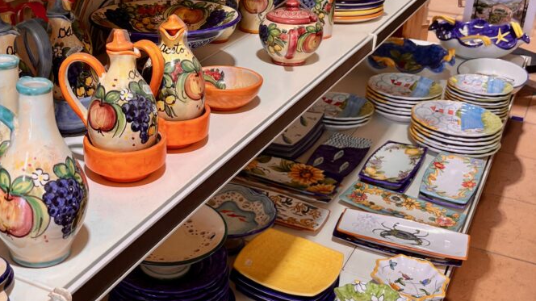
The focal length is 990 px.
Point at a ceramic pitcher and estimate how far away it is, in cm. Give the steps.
Pixel: (31, 177)
Opposite edges: (18, 81), (46, 265)
Apparent span = √((46 - 18)² + (265 - 81)²) = 186 px
Real span ≈ 20.9 cm
Distance = focal length · real span / apparent span = 990 · 20.9 / 186 = 111.2 cm
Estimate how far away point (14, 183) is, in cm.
110.1
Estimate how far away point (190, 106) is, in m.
1.409
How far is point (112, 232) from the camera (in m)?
1.190
